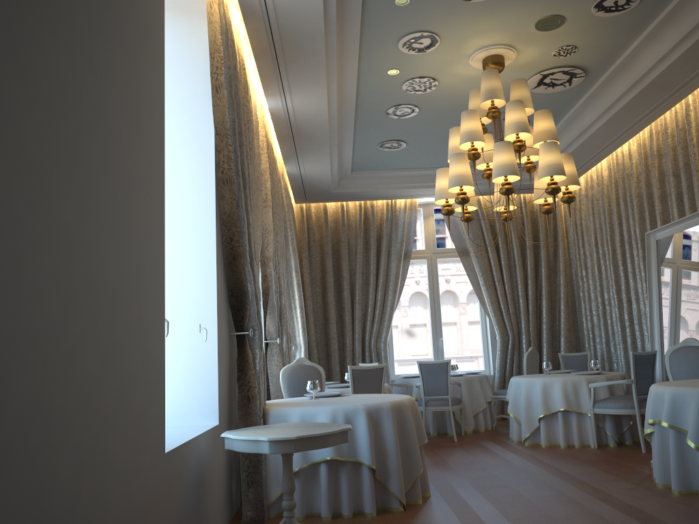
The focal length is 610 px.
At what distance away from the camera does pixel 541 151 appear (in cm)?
575

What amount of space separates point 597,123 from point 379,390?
4578 mm

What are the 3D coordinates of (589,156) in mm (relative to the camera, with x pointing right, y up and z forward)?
(3674, 1615, 9270)

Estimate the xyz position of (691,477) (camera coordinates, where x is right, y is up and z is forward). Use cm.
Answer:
(272, -171, 482)

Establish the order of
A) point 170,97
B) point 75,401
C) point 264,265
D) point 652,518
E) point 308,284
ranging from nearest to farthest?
point 75,401, point 652,518, point 170,97, point 264,265, point 308,284

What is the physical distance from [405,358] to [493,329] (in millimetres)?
6747

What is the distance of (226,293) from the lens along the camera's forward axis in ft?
16.2

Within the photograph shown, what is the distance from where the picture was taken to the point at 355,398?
5400 mm

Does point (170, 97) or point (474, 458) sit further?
point (474, 458)

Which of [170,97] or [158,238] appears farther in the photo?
[170,97]

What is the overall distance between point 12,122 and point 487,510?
13.8ft

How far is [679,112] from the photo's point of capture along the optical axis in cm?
757

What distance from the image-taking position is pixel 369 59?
6447 millimetres

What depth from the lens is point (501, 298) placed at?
10893 millimetres

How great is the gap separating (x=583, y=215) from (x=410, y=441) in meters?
7.00

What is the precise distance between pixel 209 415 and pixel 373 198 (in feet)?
23.7

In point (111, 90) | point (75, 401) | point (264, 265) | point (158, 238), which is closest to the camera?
point (75, 401)

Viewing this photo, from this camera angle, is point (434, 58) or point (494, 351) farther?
point (494, 351)

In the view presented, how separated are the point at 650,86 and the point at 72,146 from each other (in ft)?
21.8

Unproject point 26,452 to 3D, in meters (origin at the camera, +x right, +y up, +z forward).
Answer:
(-0.91, -0.54, 1.71)

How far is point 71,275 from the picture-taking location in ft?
6.72

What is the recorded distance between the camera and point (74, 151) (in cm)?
212

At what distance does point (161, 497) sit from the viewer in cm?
294
